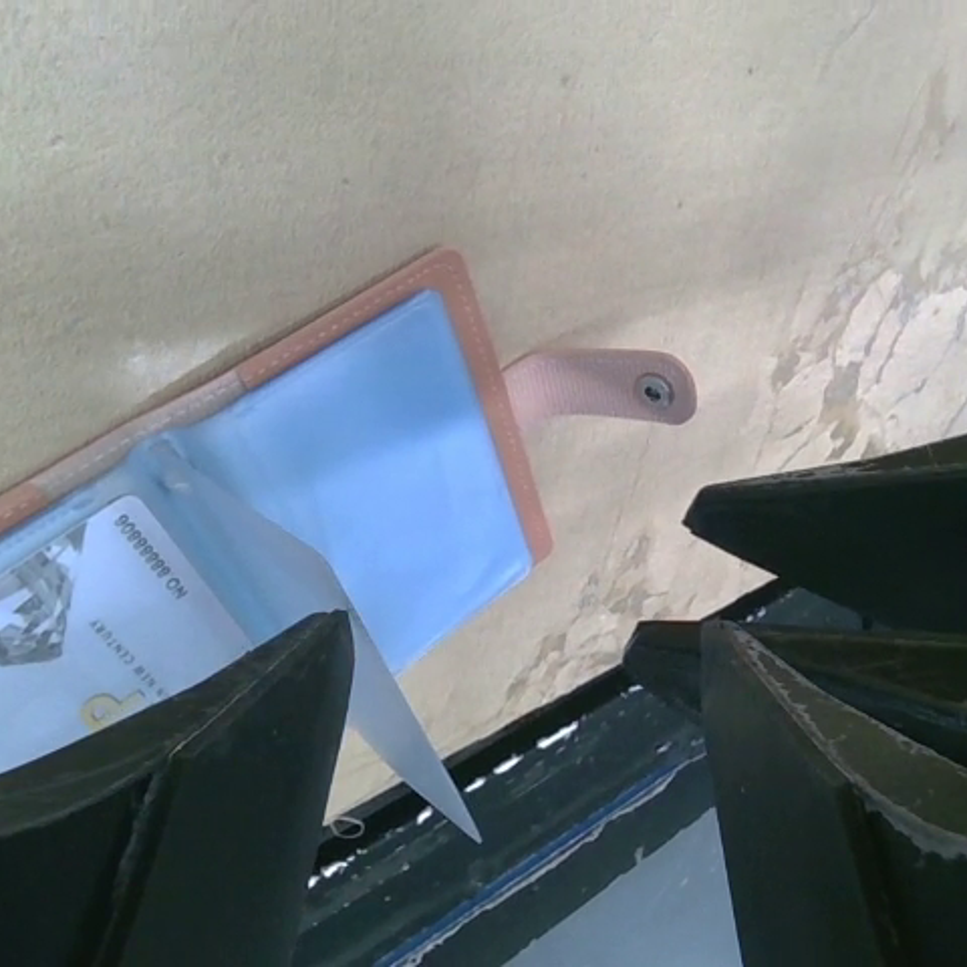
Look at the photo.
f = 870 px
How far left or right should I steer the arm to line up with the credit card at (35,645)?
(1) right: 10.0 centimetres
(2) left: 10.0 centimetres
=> 2
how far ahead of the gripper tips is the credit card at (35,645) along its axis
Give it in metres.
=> 0.012 metres
